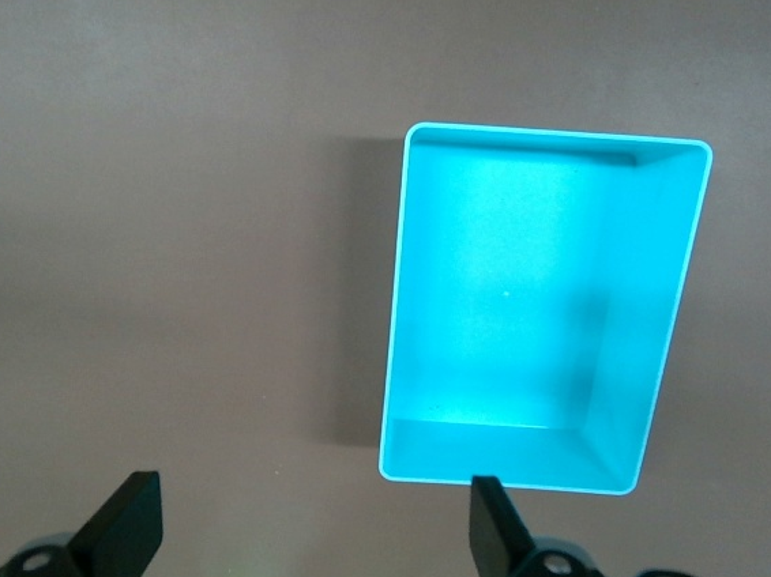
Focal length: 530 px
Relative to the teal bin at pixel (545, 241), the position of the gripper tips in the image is lower.
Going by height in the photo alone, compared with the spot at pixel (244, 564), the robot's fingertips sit higher.
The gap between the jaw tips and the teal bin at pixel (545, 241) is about 43.1 cm.
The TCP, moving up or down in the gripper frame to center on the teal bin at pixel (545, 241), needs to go 7.0 cm up.
